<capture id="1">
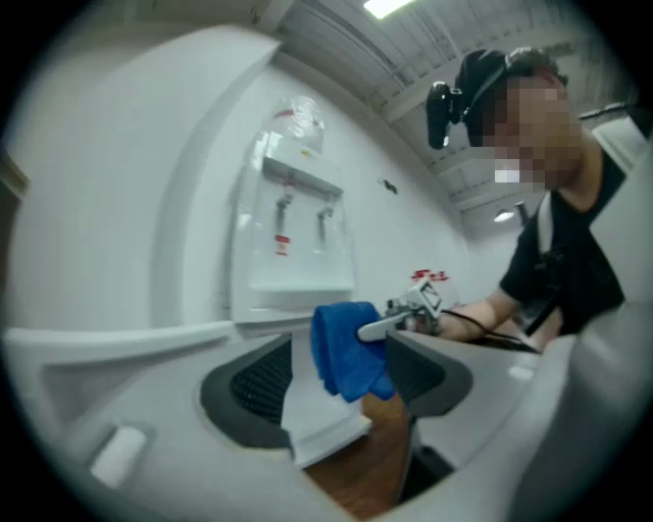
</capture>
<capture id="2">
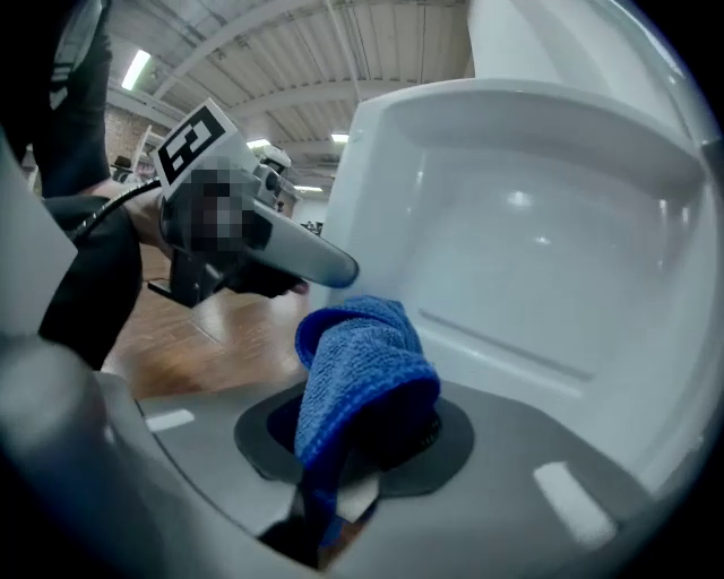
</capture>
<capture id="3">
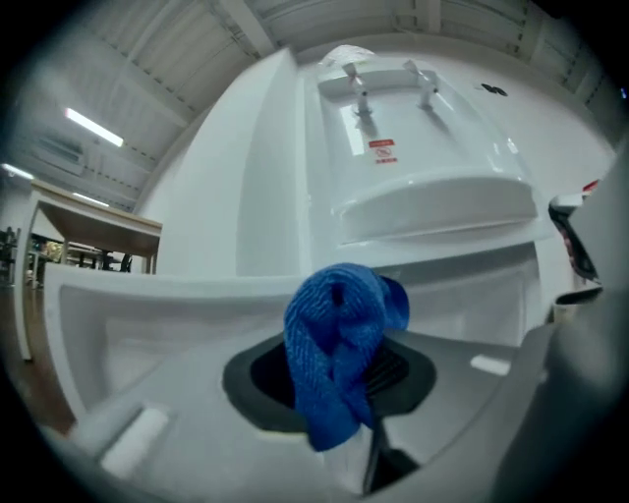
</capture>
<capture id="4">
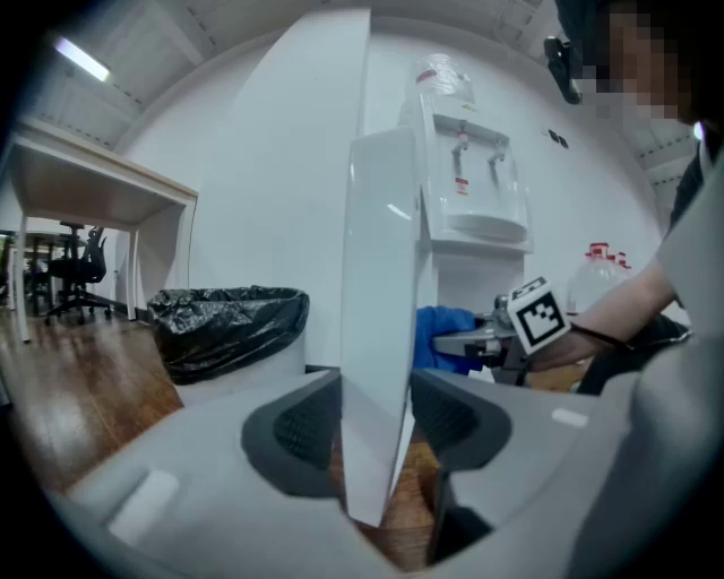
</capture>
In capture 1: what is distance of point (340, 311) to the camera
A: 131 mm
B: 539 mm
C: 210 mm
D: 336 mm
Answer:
C
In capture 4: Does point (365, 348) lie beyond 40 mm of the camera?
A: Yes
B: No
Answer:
A
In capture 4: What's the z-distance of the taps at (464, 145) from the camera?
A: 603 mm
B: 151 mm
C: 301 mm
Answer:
C
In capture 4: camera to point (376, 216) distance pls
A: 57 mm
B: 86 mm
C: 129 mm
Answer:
B
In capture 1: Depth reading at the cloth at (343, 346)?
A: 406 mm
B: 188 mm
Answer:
B
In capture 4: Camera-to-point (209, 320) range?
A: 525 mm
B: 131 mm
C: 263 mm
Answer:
B
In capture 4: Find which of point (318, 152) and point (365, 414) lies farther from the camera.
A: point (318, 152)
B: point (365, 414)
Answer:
A
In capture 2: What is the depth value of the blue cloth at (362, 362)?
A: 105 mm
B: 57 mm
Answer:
B
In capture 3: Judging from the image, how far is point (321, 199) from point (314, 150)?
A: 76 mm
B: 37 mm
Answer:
A
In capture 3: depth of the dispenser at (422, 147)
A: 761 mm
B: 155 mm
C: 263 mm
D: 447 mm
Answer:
B
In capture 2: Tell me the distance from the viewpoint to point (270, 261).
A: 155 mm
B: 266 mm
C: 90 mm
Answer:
C
